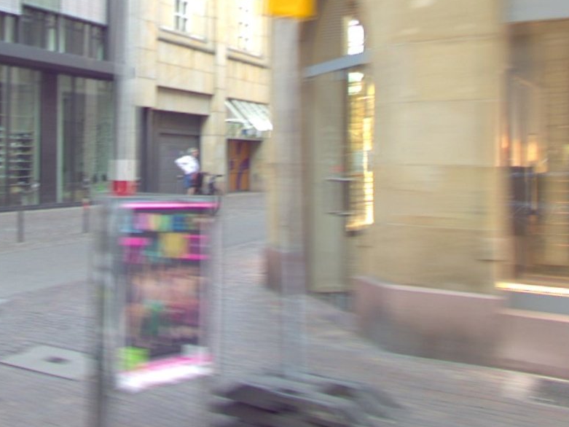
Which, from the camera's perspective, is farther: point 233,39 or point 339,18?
point 233,39

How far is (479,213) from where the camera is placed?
18.1 feet

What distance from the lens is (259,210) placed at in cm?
2357

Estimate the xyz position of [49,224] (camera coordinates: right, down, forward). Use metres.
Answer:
(-5.29, 0.29, 15.89)

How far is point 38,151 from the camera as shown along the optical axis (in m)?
18.9

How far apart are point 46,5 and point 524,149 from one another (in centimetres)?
1579

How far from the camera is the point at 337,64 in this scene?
700 centimetres

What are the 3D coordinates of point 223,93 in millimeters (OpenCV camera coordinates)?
(-2409, -4566, 28650)

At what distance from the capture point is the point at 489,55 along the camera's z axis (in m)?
5.41

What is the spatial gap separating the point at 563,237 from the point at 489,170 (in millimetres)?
806

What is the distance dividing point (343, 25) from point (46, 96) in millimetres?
13281

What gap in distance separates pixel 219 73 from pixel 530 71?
23.4 m

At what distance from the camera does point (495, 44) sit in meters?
5.40

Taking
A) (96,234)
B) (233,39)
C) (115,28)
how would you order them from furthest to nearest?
(233,39)
(115,28)
(96,234)

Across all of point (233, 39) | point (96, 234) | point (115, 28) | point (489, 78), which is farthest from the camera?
point (233, 39)

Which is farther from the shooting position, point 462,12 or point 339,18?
point 339,18

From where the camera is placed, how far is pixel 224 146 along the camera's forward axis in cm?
2889

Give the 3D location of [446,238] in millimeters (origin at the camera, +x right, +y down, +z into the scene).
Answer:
(1108, 157, 5608)

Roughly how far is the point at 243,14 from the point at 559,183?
26631 millimetres

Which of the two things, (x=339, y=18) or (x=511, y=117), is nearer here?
(x=511, y=117)

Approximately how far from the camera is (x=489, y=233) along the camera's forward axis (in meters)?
5.46

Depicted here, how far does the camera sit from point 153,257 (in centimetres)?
1082

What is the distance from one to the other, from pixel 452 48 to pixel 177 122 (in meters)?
21.9
